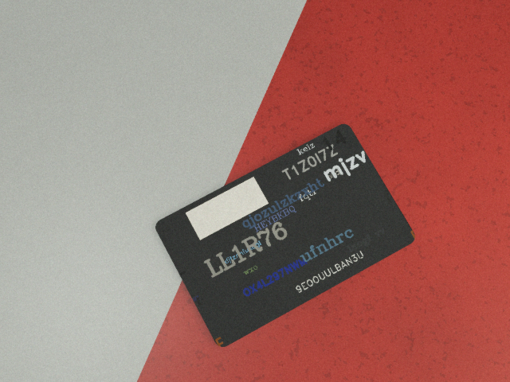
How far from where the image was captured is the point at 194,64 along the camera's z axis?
1.002 feet

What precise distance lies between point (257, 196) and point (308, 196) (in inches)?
0.77

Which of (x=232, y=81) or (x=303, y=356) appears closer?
(x=303, y=356)

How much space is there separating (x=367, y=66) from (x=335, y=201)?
0.191 ft

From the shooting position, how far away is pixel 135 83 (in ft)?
0.995

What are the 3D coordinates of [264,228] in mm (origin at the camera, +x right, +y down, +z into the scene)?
(4, 14, 290)

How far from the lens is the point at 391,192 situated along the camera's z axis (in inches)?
11.62

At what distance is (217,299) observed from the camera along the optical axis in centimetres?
28.4

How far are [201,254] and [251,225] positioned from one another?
0.87 inches

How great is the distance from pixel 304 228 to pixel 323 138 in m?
0.037

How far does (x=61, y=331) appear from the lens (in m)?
0.282

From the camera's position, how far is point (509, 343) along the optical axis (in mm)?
283

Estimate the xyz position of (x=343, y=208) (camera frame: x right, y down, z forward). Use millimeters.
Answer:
(34, 7, 292)

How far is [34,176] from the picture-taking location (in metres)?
0.295

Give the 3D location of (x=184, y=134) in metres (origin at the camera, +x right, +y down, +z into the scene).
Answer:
(-0.028, -0.022, 0.299)

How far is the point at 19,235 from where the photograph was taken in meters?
0.289

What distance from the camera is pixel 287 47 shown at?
0.308 meters

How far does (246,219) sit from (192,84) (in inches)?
2.32

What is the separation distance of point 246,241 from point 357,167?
52mm
